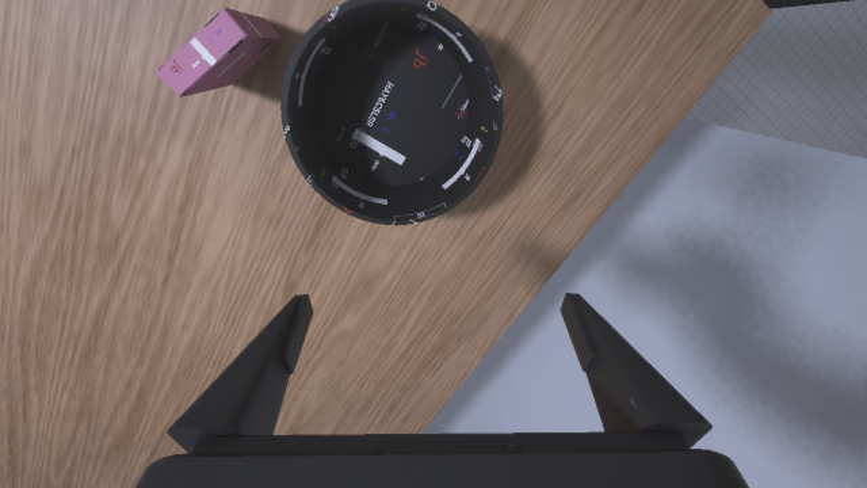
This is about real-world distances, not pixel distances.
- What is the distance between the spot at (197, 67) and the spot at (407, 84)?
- About 0.134 meters.
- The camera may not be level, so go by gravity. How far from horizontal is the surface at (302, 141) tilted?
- About 86 deg.
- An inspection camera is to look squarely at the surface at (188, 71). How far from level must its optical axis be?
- About 90 deg.
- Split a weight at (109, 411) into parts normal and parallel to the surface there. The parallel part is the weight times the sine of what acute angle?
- About 0 deg.
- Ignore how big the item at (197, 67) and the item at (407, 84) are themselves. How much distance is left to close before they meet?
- About 0.019 meters.
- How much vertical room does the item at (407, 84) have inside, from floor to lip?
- About 0.058 meters.
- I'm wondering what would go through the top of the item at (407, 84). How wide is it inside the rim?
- About 0.130 meters.
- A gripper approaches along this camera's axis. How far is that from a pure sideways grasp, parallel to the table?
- About 60 deg.
